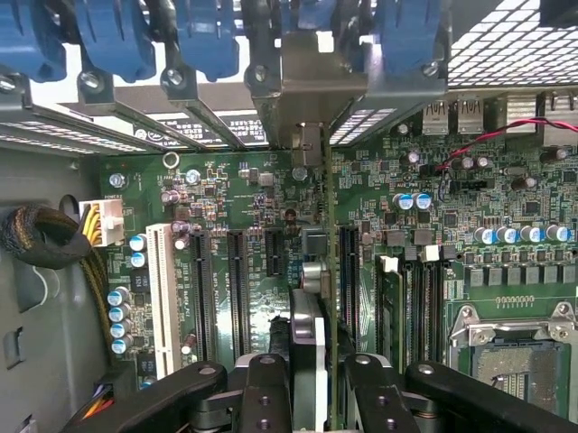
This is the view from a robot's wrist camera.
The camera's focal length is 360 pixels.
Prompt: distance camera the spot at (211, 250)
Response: It's 198mm away.

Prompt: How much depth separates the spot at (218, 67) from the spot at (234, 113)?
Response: It's 110mm deeper.

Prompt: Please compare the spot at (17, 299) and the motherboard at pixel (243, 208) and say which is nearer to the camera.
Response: Pretty sure it's the spot at (17, 299).

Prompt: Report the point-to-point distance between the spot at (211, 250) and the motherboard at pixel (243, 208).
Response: That's roughly 29mm.

